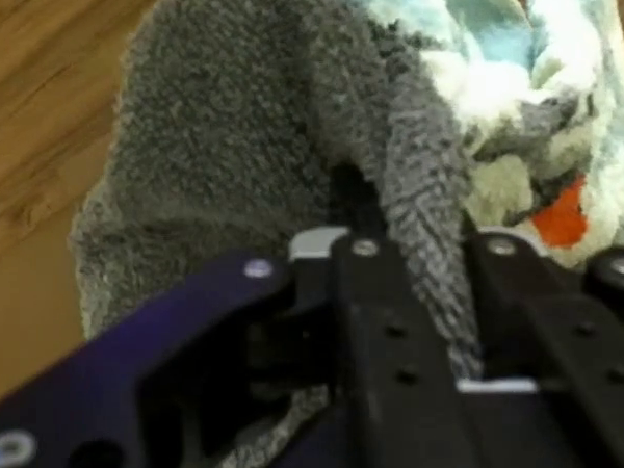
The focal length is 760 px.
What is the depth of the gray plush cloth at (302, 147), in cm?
15.3
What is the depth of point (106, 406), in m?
0.092
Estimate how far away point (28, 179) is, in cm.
148.4
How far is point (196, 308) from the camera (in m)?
0.111
